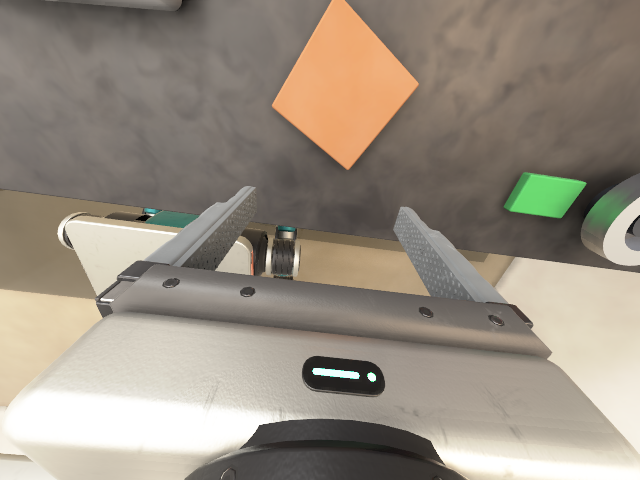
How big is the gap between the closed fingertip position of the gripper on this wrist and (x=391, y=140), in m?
0.09

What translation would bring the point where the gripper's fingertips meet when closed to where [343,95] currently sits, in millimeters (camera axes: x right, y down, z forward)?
(14, -97, -10)

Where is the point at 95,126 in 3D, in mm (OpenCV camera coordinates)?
(-219, -111, 220)

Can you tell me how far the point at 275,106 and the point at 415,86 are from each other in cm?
12.2

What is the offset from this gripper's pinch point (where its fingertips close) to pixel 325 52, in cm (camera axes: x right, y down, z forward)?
(-0.2, -12.3, -2.4)

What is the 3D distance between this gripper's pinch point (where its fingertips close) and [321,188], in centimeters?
4.9

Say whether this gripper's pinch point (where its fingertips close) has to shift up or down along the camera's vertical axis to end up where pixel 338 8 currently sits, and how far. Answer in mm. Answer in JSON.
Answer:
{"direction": "up", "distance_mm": 145}

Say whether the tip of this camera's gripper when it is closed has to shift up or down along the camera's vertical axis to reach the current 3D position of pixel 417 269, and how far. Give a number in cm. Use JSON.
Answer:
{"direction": "down", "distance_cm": 4.8}

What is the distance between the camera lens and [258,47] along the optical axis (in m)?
0.19

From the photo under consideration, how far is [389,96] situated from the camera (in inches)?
7.71

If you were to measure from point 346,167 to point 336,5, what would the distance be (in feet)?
0.39

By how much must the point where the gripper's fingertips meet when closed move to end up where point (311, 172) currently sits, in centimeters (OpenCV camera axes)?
(-1.6, -4.3, 3.1)

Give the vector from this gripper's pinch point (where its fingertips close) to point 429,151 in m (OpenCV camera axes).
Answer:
(0.102, -0.060, 0.019)

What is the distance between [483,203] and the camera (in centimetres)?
25.0

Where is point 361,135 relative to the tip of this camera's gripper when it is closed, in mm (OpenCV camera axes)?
(32, -70, 5)

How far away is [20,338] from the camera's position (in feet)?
5.21

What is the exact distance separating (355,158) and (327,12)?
0.11 metres

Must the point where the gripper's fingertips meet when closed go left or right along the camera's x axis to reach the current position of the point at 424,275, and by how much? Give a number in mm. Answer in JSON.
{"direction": "right", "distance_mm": 61}

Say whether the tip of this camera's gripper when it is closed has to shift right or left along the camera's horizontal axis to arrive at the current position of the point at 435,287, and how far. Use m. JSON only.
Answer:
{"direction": "right", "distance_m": 0.061}

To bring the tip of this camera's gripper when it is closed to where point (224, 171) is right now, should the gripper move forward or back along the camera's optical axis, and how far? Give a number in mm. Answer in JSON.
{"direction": "forward", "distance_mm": 33}
